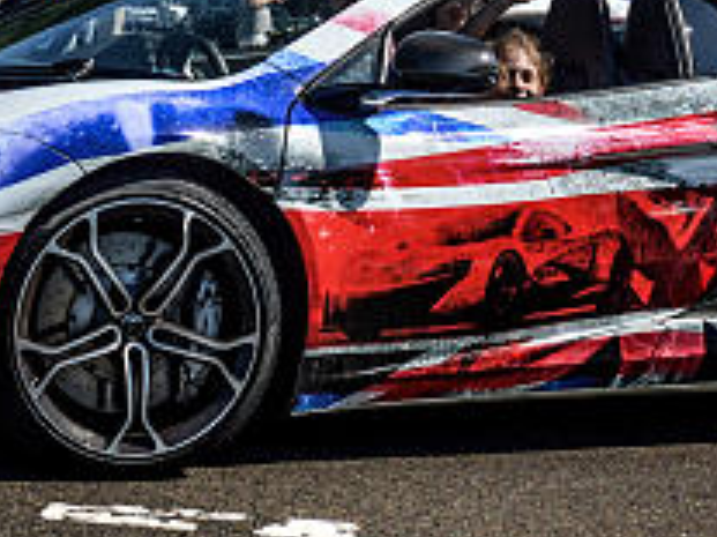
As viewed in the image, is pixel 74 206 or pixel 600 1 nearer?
pixel 74 206

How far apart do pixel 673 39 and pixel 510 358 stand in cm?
100

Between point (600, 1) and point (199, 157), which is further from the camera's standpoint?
point (600, 1)

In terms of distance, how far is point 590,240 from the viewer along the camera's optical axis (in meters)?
5.03

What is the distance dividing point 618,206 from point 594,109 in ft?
0.81

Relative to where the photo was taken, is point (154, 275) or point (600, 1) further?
point (600, 1)

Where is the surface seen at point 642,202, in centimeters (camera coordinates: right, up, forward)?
(69, 16, 512)

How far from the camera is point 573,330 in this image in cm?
506

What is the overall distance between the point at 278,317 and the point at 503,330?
0.62 metres

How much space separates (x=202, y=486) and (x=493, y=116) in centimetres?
114

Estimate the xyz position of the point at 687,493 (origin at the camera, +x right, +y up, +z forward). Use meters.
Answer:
(0.75, -0.51, 4.87)

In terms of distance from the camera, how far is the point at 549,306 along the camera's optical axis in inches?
197

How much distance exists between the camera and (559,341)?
16.5 ft

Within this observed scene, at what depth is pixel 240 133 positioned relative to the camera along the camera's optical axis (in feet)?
15.1

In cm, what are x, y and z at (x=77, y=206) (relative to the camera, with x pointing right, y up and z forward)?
(-59, 13, 439)

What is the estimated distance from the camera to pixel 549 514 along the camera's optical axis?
4.54 metres

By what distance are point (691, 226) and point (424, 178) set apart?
798 millimetres

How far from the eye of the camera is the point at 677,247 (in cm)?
519

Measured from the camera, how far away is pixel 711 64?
539cm

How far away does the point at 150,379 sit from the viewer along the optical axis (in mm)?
4515

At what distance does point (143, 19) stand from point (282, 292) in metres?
0.86
